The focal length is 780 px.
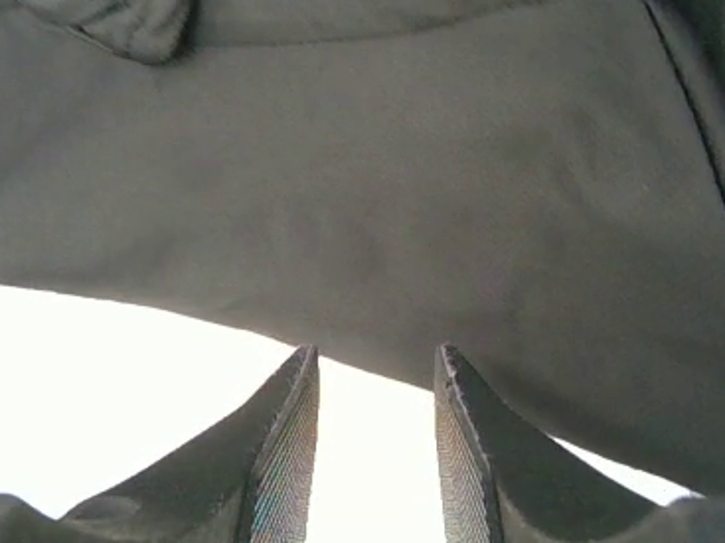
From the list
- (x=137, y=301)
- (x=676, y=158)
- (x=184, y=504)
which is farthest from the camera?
(x=137, y=301)

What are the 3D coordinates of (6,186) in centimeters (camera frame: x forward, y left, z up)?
(25.7, 11.7, 2.8)

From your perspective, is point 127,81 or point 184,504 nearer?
point 184,504

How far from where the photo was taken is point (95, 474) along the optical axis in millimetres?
278

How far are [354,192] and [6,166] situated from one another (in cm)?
13.0

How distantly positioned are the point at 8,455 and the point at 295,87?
0.667ft

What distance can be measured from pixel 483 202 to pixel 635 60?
0.145 feet

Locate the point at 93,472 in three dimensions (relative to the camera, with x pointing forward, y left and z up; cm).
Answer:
(27.9, 9.6, -7.2)

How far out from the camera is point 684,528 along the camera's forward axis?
0.111 feet

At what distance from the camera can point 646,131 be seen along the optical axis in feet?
0.492

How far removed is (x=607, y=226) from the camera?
0.158m

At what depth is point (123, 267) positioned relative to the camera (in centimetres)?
23.8

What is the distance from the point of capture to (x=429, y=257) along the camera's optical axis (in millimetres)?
185

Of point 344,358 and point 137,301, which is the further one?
point 137,301

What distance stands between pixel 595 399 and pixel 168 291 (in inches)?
5.02

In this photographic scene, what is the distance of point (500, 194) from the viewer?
0.171 metres

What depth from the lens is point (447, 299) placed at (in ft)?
0.604

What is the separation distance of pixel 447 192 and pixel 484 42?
0.034 meters

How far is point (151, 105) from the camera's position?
0.212 meters

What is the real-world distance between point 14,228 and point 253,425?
19.1 cm

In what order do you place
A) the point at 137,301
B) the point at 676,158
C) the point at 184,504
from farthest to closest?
1. the point at 137,301
2. the point at 676,158
3. the point at 184,504

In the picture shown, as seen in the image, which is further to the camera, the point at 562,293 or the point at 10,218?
the point at 10,218

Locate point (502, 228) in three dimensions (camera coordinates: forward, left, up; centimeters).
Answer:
(17.2, -3.1, 1.0)
